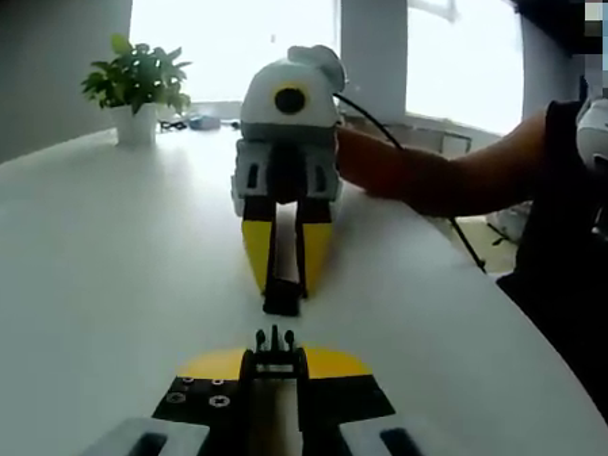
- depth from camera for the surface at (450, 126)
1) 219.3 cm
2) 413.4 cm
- 1
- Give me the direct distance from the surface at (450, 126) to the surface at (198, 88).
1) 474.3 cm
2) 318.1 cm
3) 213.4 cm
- 3
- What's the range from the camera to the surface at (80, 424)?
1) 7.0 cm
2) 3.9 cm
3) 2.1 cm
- 1
